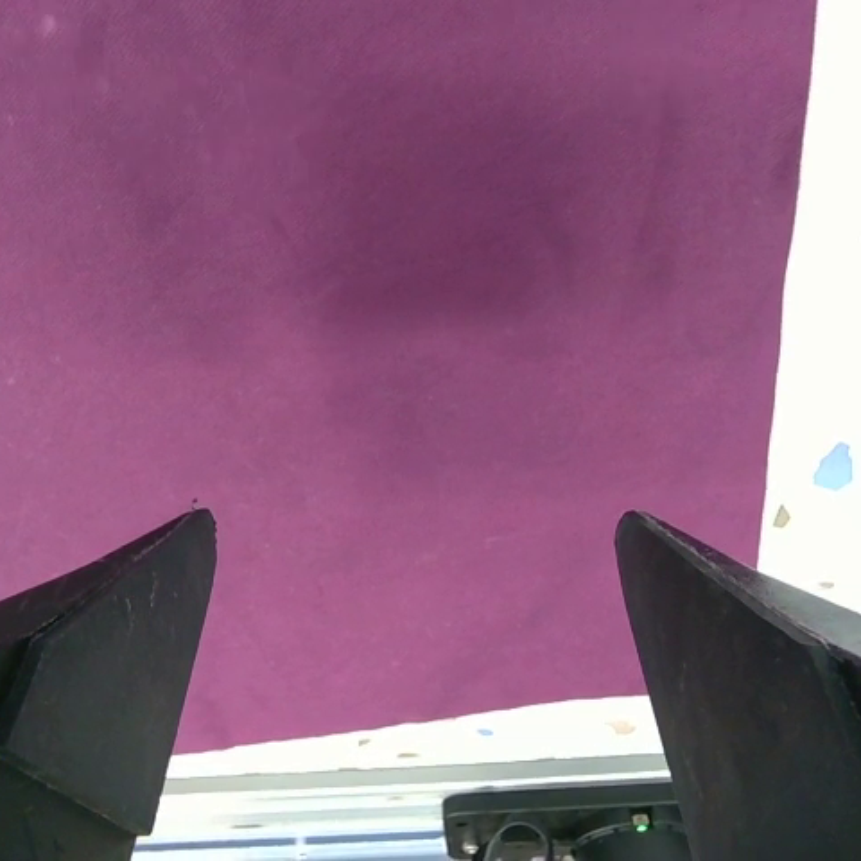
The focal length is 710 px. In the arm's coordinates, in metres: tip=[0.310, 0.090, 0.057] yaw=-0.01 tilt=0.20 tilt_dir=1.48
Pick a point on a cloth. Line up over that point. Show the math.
Cloth: pixel (397, 282)
Spot straight below the gripper: (413, 396)
Gap right in the picture ≈ -0.004 m
Gap up in the picture ≈ 0.033 m
Picture right, in the arm's axes = (cos(yaw), sin(yaw)) = (cos(-0.01), sin(-0.01)) = (1.000, -0.010)
Picture up, in the arm's axes = (-sin(yaw), cos(yaw)) = (0.010, 1.000)
Move = gap right × picture right + gap up × picture up = -0.004 × (1.000, -0.010) + 0.033 × (0.010, 1.000) = (-0.004, 0.033) m
New position = tip + move = (0.310, 0.090) + (-0.004, 0.033) = (0.306, 0.123) m
Length of the move = √((-0.004)² + 0.033²) = 0.033 m
Lined up before moving (within 0.02 m)? 0.033 ≥ 0.02, so no
